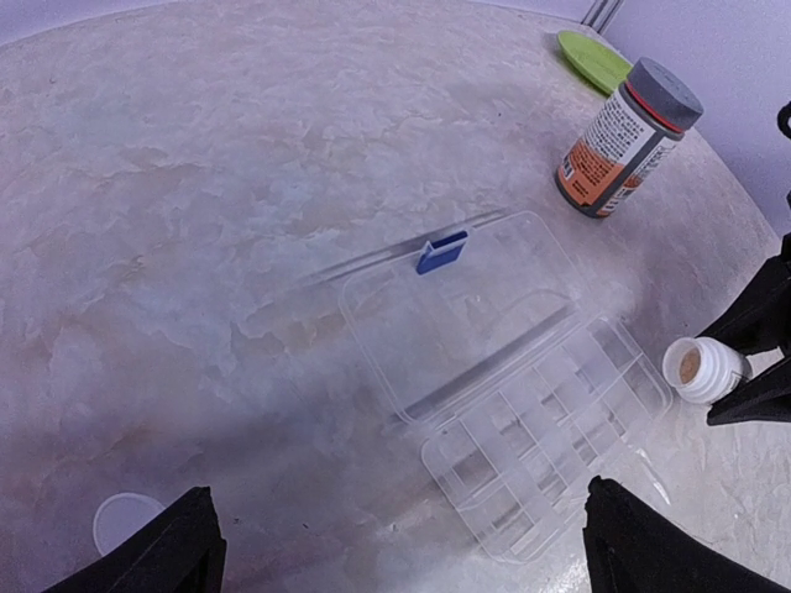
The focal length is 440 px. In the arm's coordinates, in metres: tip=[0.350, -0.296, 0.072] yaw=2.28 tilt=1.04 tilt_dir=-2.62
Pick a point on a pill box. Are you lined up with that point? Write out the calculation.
Pill box: pixel (544, 426)
Spot straight below the gripper: (349, 522)
Offset right in the picture ~ 0.090 m
Offset up in the picture ~ 0.041 m
Picture right, in the arm's axes = (cos(yaw), sin(yaw)) = (cos(2.28), sin(2.28)) = (-0.651, 0.759)
Picture up, in the arm's axes = (-sin(yaw), cos(yaw)) = (-0.759, -0.651)
Move = offset right * picture right + offset up * picture up = 0.090 * (-0.651, 0.759) + 0.041 * (-0.759, -0.651) = (-0.090, 0.042) m
Target = tip + move = (0.350, -0.296) + (-0.090, 0.042) = (0.260, -0.254) m
Distance to move = sqrt((-0.090)**2 + 0.042**2) = 0.099 m
Lined up (within 0.02 m)? 0.099 >= 0.02, so no
